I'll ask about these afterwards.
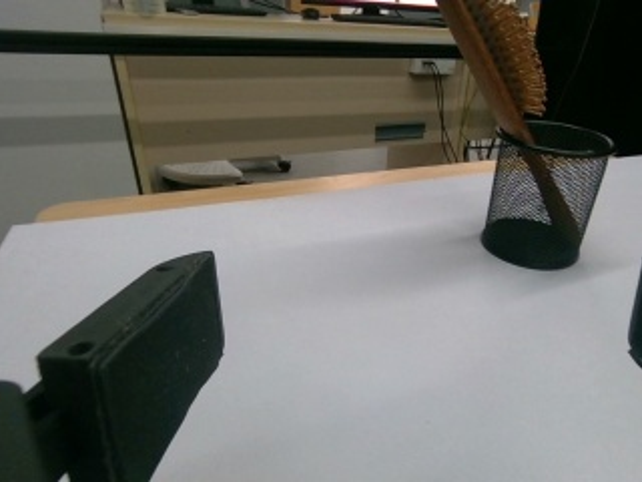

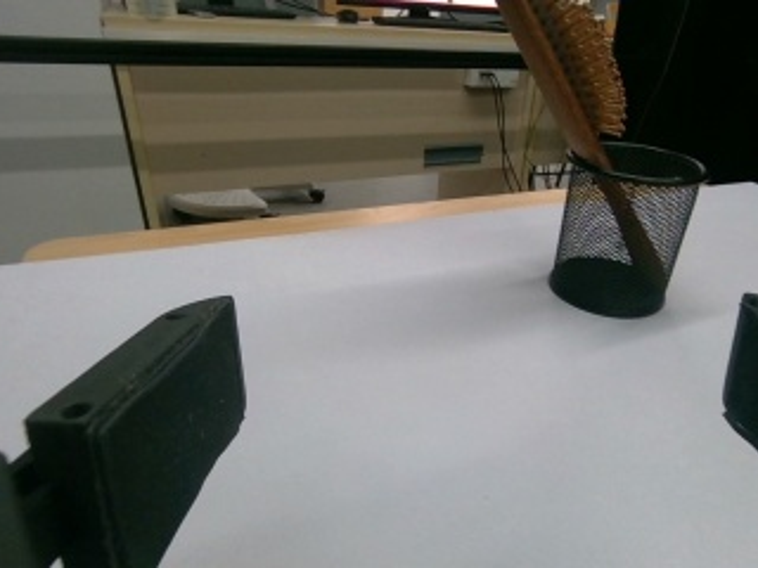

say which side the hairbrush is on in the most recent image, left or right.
Right.
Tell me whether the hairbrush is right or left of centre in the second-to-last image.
Right.
